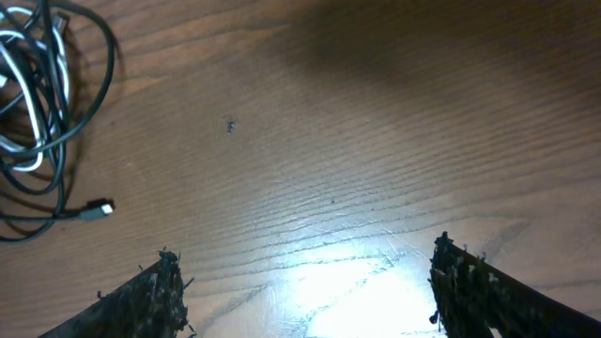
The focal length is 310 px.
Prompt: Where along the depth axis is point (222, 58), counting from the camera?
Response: 22.6 centimeters.

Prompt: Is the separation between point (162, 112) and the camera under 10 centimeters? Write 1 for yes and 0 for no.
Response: 0

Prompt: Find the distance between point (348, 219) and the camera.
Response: 22.3 centimeters.

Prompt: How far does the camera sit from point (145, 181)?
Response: 24.7 centimeters.

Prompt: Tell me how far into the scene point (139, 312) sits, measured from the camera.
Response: 7.5 centimeters.

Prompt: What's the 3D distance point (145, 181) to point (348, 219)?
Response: 16.5 centimeters.

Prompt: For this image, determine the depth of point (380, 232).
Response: 22.0 centimeters.

